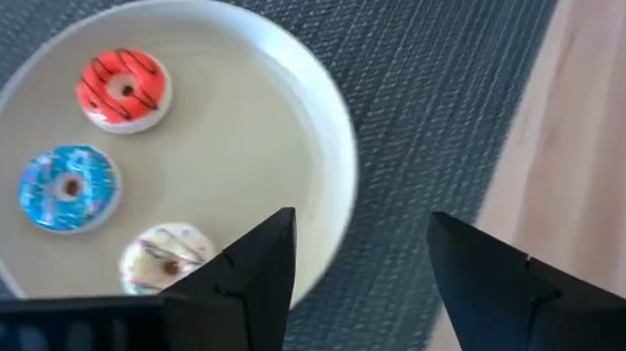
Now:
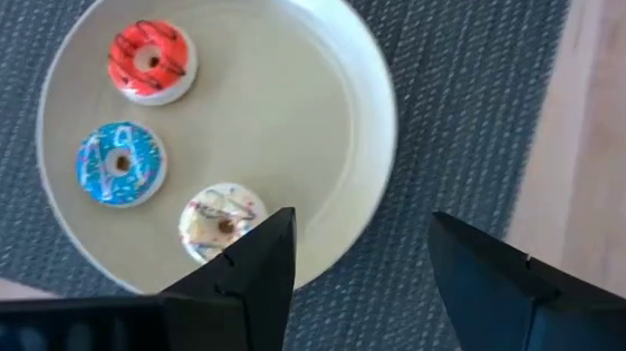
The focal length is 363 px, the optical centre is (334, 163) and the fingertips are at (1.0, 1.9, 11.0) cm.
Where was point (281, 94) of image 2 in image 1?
[249, 142]
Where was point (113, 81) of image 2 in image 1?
[80, 104]
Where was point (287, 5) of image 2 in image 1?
[268, 60]
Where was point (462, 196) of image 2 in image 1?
[408, 265]
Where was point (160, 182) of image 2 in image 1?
[109, 213]
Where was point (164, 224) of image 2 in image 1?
[105, 258]
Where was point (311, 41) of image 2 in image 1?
[286, 97]
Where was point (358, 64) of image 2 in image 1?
[328, 127]
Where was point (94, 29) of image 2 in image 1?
[69, 51]
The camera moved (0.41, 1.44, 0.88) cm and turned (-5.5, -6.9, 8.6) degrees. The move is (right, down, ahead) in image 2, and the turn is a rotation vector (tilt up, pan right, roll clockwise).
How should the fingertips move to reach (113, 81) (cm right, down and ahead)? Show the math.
Same point in image 1: (80, 104)
Lens distortion: small
Without the rotation = (80, 104) rotated by (5.5, 6.9, -8.6) degrees = (129, 107)
Parallax in y = 107 - 81 = 26 px
Pixels from centre = 107 - 163 = -56 px
Depth = (focal length · move down - pixels from centre · move ahead) / parallax = (363 · 1.44 - (-56) · 0.88) / 26 = (522.72 - (-49.28)) / 26 = 572 / 26 = 22.0 cm
Right of the camera ≈ -13.6 cm
Down from the camera ≈ -5.0 cm
From the fingertips = (right, down, depth) - fingertips = (-13.6, -5.0, 22.0) - (1.0, 1.9, 11.0) = (-14.6, -6.9, 11.0) cm
Between the fingers? no
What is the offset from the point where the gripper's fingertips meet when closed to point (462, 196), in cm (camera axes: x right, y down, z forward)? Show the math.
Same point in image 1: (408, 265)
Lens distortion: small
Without the rotation = (408, 265) rotated by (5.5, 6.9, -8.6) degrees = (465, 216)
Parallax in y = 216 - 196 = 20 px
Pixels from centre = 216 - 163 = 53 px
Depth = (focal length · move down - pixels from centre · move ahead) / parallax = (363 · 1.44 - 53 · 0.88) / 20 = (522.72 - 46.64) / 20 = 476.08 / 20 = 23.8 cm
Right of the camera = (x - centre x) · depth / focal length = (462 - 334) · 23.8 / 363 = 8.4 cm
Down from the camera = (y - centre y) · depth / focal length = (196 - 163) · 23.8 / 363 = 2.2 cm
From the fingertips = (right, down, depth) - fingertips = (8.4, 2.2, 23.8) - (1.0, 1.9, 11.0) = (7.4, 0.3, 12.8) cm
Between the fingers? no
